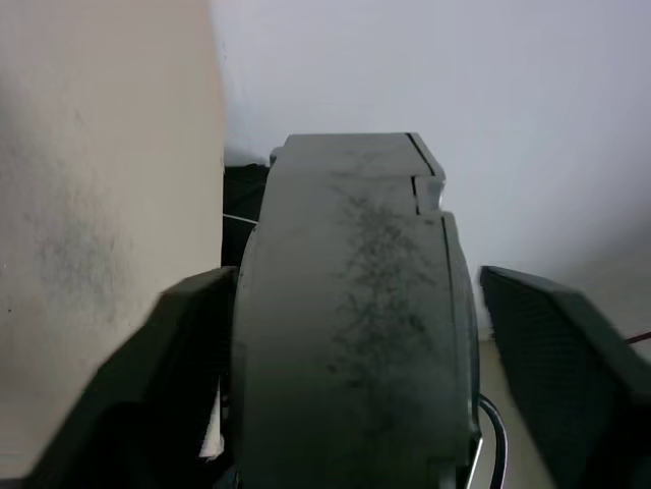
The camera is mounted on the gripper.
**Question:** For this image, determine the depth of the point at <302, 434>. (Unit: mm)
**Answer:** about 66 millimeters

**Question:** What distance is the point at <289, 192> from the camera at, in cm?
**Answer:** about 9.3 centimeters

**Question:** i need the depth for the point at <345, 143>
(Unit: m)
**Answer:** about 0.115 meters

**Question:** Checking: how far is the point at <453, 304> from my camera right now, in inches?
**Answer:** about 2.9 inches

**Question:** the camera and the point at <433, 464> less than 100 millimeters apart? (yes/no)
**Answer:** yes

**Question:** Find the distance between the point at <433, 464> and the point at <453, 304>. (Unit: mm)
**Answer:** about 27 millimeters

